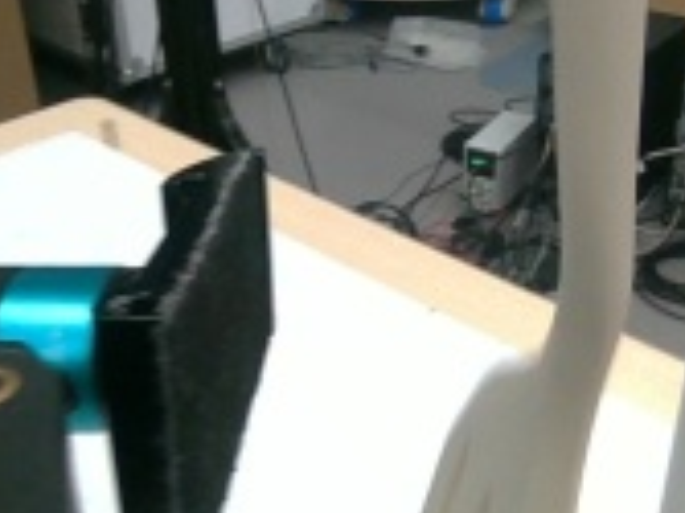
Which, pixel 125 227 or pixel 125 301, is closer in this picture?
pixel 125 301

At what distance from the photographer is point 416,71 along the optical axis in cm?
267.3

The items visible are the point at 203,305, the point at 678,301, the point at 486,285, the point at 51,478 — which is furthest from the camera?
the point at 678,301

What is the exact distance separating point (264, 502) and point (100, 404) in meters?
0.341

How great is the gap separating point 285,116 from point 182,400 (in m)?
2.393

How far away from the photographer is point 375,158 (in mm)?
2200

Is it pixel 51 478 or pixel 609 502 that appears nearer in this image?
pixel 51 478

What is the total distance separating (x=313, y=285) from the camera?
21.50 inches

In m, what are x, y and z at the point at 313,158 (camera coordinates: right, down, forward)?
(-0.067, -0.247, 2.215)

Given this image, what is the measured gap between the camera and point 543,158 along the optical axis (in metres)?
1.847

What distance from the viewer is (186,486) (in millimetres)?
78

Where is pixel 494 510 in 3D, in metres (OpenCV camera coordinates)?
(0.022, 0.037, 0.131)

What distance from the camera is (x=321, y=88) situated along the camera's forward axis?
2595mm

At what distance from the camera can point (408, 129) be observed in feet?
7.656

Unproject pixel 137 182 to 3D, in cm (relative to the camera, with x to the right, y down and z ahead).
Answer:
(-15.1, -5.6, 67.3)

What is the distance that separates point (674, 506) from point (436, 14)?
3.090 meters

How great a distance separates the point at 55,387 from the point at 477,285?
493mm

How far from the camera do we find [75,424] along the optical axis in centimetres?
7.9

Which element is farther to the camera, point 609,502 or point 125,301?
point 609,502

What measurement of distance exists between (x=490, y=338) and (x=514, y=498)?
1.230 ft

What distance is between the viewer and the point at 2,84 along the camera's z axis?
2.048 meters

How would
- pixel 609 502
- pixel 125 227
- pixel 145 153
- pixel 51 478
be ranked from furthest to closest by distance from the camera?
pixel 145 153 > pixel 125 227 > pixel 609 502 > pixel 51 478

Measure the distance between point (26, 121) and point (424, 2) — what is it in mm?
2470
